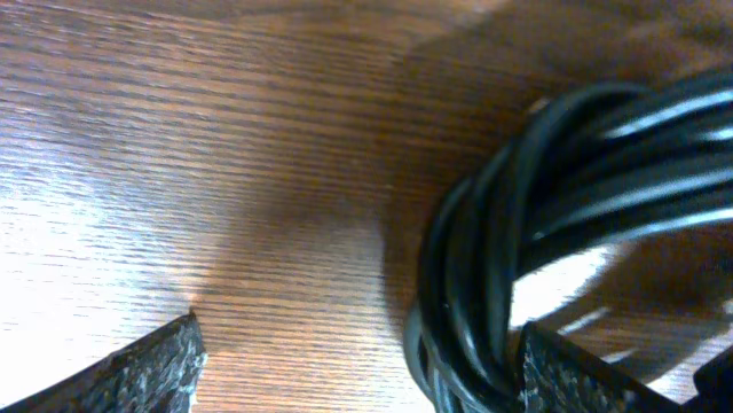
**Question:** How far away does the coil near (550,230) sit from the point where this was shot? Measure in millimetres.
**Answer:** 75mm

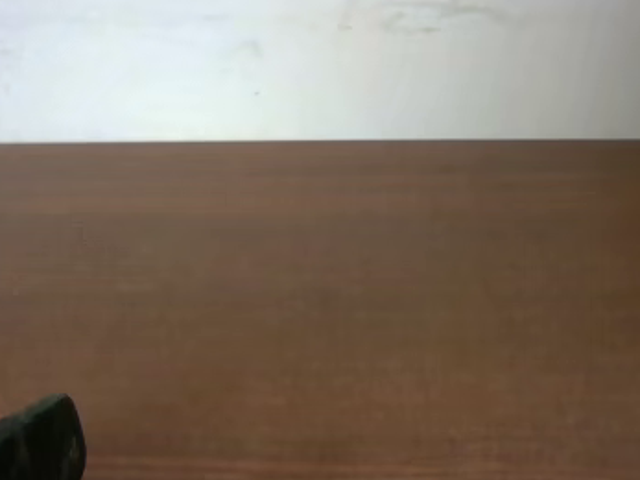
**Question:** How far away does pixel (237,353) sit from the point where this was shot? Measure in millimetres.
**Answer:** 361mm

